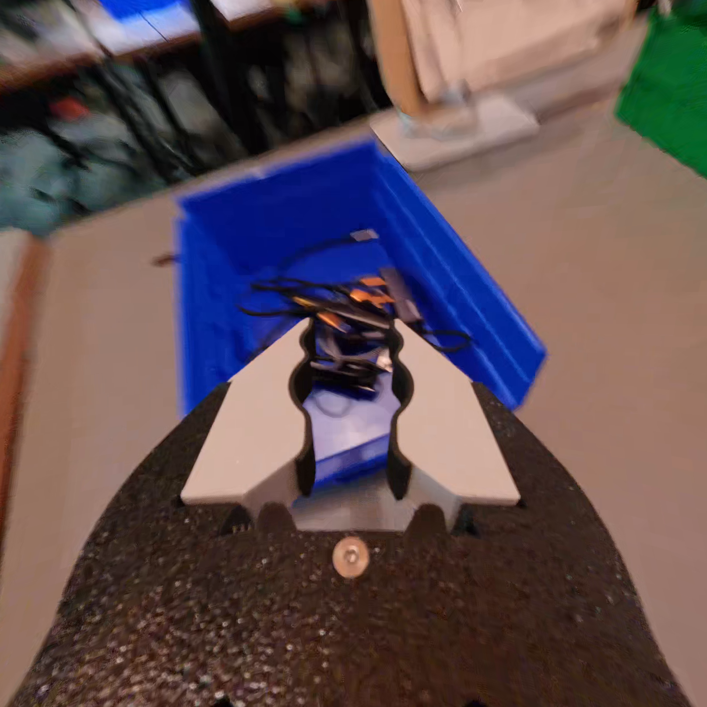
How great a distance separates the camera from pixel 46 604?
22.8 cm

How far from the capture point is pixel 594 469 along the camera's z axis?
0.746 ft

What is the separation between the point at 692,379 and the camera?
0.820 feet

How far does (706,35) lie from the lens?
320 mm

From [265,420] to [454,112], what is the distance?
1.987 feet

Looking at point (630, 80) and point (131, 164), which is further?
point (131, 164)

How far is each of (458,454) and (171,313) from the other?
384 millimetres

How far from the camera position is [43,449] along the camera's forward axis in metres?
0.291

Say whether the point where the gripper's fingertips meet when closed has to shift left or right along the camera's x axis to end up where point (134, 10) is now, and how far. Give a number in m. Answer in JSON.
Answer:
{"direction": "left", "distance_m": 0.793}

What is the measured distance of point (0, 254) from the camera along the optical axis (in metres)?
0.413

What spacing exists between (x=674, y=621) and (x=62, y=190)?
306.2 cm

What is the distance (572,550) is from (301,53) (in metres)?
3.253

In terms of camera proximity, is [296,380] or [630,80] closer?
[296,380]

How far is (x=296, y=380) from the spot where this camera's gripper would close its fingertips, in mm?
62

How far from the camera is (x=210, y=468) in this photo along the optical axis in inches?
2.70

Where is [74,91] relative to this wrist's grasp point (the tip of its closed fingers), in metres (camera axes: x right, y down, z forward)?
(-1.051, -0.973, 0.964)

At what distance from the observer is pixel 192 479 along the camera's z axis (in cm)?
6.6

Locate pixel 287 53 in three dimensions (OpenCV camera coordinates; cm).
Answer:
(-30.0, -135.8, 134.1)

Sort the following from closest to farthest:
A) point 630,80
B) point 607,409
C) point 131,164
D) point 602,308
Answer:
point 607,409
point 602,308
point 630,80
point 131,164

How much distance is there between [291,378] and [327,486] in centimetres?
18.1

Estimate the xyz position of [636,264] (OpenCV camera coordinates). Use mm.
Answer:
(298, -93, 312)

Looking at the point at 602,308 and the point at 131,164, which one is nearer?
the point at 602,308

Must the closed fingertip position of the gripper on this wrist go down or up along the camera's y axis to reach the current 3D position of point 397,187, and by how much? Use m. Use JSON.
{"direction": "up", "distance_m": 0.145}

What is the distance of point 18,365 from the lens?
34.1 centimetres

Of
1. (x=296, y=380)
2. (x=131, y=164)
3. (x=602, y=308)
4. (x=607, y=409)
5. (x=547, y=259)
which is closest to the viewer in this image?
(x=296, y=380)

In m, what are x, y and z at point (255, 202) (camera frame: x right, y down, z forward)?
(-0.105, -0.162, 0.318)

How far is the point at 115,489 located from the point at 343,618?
31.6 cm
